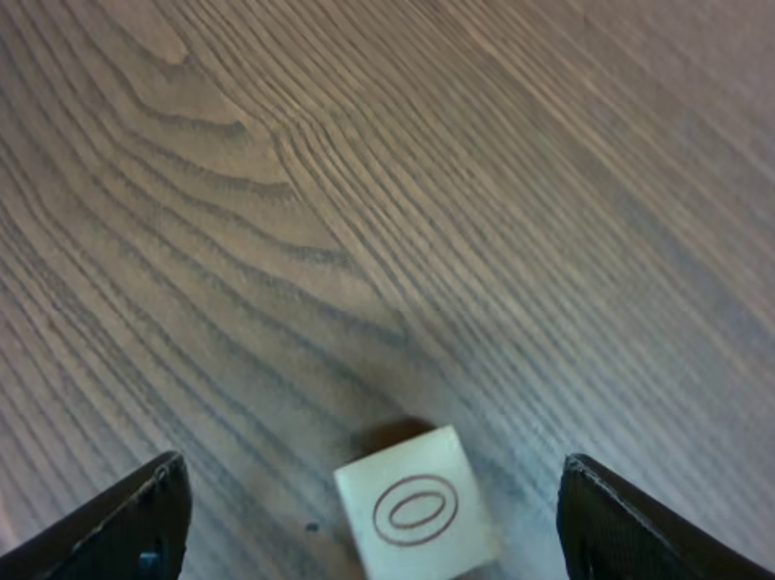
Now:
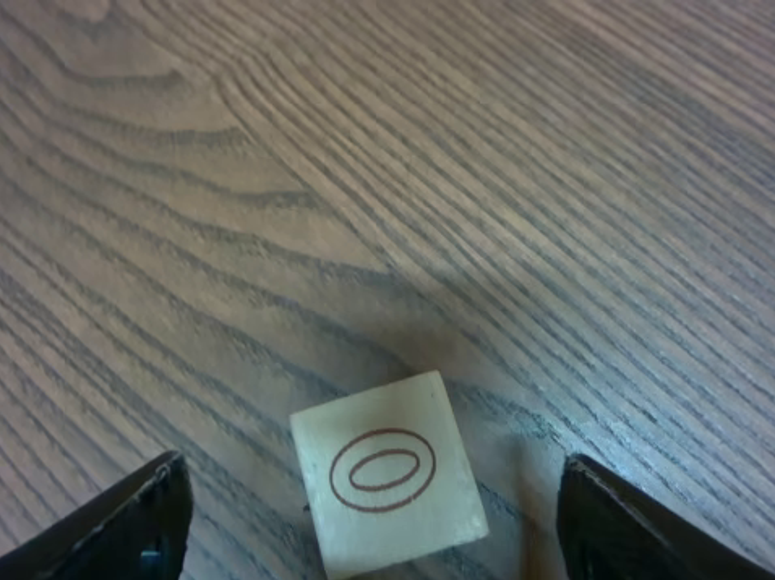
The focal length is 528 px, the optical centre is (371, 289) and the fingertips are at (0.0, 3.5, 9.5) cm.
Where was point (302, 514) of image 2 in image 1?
[304, 532]
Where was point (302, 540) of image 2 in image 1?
[301, 554]
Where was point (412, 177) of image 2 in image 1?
[434, 256]
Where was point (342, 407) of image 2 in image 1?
[380, 460]
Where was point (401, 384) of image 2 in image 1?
[425, 439]
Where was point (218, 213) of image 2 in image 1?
[262, 257]
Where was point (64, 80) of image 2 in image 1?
[136, 111]
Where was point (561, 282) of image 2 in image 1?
[545, 366]
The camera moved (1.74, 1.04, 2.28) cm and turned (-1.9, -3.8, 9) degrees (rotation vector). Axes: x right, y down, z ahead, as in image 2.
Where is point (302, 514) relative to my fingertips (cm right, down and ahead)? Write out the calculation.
Same point in image 1: (304, 532)
Lens distortion: small
Without the rotation = (304, 532) rotated by (1.9, 3.8, -9) degrees = (377, 515)
Shift in x = 377 − 302 = 75 px
Pixels from centre = 377 − 371 = 6 px
Depth = (focal length × move right − pixels from centre × move ahead) / shift = (528 × 1.74 − 6 × 2.28) / 75 = (918.72 − 13.68) / 75 = 905.04 / 75 = 12.1 cm
Right of the camera = (x − centre x) × depth / focal length = (302 − 371) × 12.1 / 528 = -1.6 cm
Down from the camera = (y − centre y) × depth / focal length = (514 − 289) × 12.1 / 528 = 5.2 cm
Offset = (right, down, depth) − fingertips = (-1.6, 5.2, 12.1) − (0.0, 3.5, 9.5) = (-1.6, 1.7, 2.6) cm
Would closing now pinch that exact spot? no
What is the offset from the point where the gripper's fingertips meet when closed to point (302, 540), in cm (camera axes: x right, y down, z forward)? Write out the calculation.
Same point in image 1: (301, 554)
Lens distortion: small
Without the rotation = (301, 554) rotated by (1.9, 3.8, -9) degrees = (377, 536)
Shift in x = 377 − 302 = 75 px
Pixels from centre = 377 − 371 = 6 px
Depth = (focal length × move right − pixels from centre × move ahead) / shift = (528 × 1.74 − 6 × 2.28) / 75 = (918.72 − 13.68) / 75 = 905.04 / 75 = 12.1 cm
Right of the camera = (x − centre x) × depth / focal length = (302 − 371) × 12.1 / 528 = -1.6 cm
Down from the camera = (y − centre y) × depth / focal length = (540 − 289) × 12.1 / 528 = 5.8 cm
Offset = (right, down, depth) − fingertips = (-1.6, 5.8, 12.1) − (0.0, 3.5, 9.5) = (-1.6, 2.3, 2.6) cm
Would closing now pinch that exact spot? no
